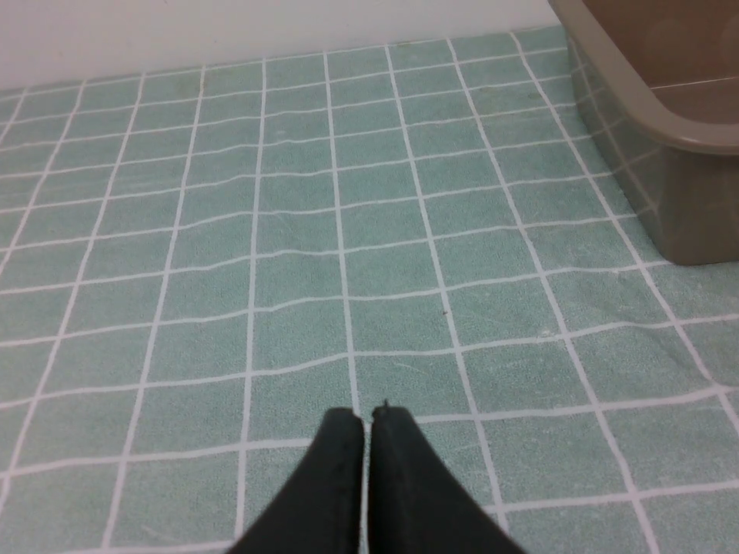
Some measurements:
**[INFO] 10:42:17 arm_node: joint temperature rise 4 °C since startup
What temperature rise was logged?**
4 °C

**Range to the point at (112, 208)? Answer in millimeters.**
419 mm

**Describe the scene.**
A pale green surface with a grid of white lines fills most of the view. Part of a brown, open-topped container sits at the upper right, and two dark gripper fingers point in from the bottom. A plain pale strip runs along the top edge.

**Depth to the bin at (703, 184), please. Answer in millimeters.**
287 mm

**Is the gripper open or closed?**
The gripper looks closed, with its two dark fingers almost touching.

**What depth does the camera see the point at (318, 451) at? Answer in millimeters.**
97 mm

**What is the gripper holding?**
Nothing.

